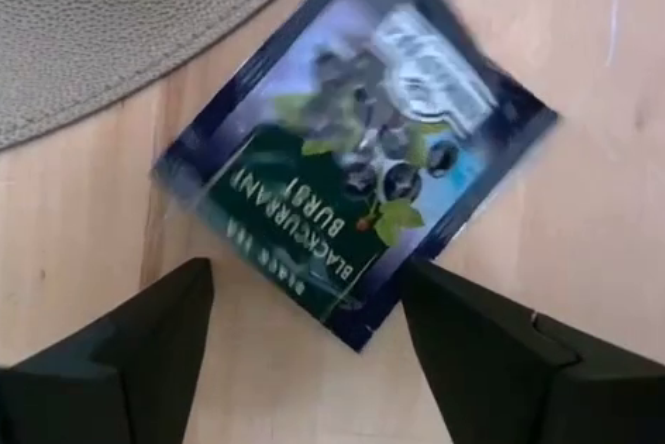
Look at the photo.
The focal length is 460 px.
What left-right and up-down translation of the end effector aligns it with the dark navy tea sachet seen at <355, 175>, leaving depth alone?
1.0 centimetres right, 2.5 centimetres up

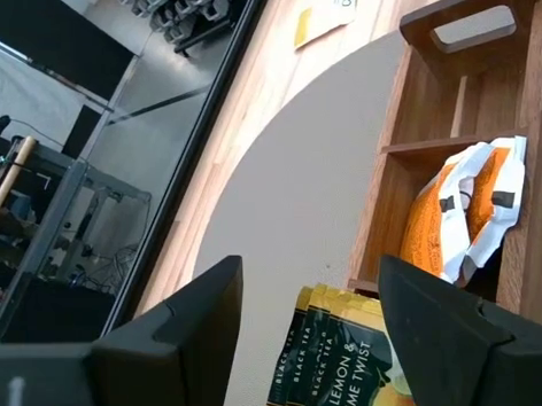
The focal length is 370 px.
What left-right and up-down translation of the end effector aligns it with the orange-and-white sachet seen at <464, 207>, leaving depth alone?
6.6 centimetres right, 0.5 centimetres up

